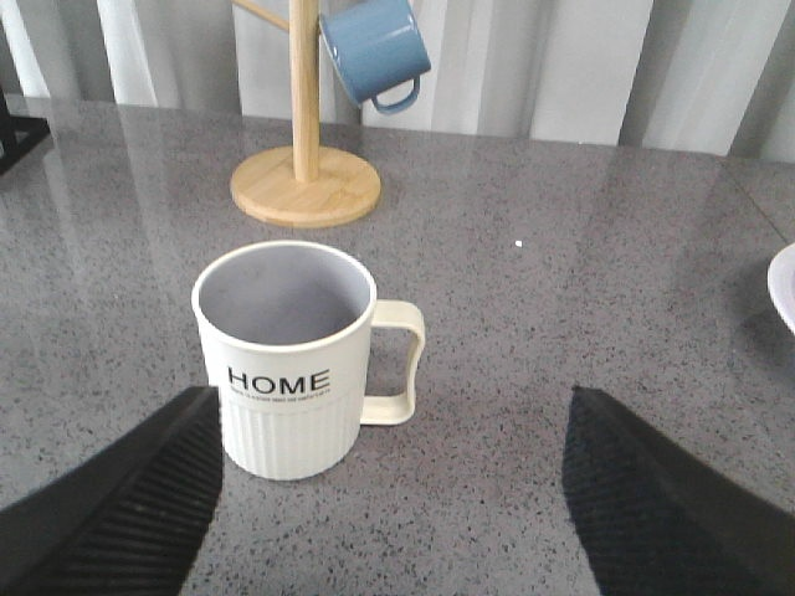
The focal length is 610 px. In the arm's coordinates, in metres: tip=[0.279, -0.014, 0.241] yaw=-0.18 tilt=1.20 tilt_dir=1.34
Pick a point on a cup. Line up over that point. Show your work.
Cup: pixel (286, 309)
Going straight down, the gripper lands: below the image
Error right in the image ≈ -0.049 m
Error up in the image ≈ 0.175 m
Image right, in the arm's axes = (cos(yaw), sin(yaw)) = (cos(-0.18), sin(-0.18)) = (0.984, -0.179)
Image up, in the arm's axes = (-sin(yaw), cos(yaw)) = (0.179, 0.984)
Move = error right · image right + error up · image up = -0.049 · (0.984, -0.179) + 0.175 · (0.179, 0.984) = (-0.017, 0.181) m
Target = tip + move = (0.279, -0.014) + (-0.017, 0.181) = (0.262, 0.167) m
Distance to move = √((-0.017)² + 0.181²) = 0.182 m
Already lined up (within 0.02 m)? 0.182 ≥ 0.02, so no
